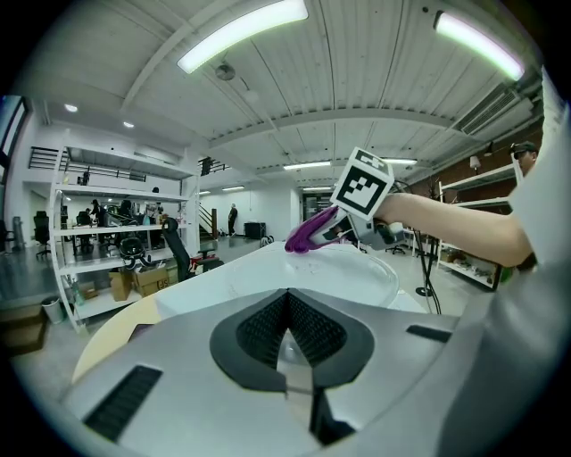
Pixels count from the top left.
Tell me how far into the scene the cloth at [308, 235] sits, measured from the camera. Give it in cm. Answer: 29.2 centimeters from the camera.
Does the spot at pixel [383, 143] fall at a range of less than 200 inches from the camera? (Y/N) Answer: Y
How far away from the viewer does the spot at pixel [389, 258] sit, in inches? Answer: About 130.6 inches.
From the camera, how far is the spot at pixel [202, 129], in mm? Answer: About 2151 millimeters.
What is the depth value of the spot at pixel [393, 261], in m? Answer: 3.019 meters.
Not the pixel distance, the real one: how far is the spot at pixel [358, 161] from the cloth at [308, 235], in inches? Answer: roughly 7.1 inches
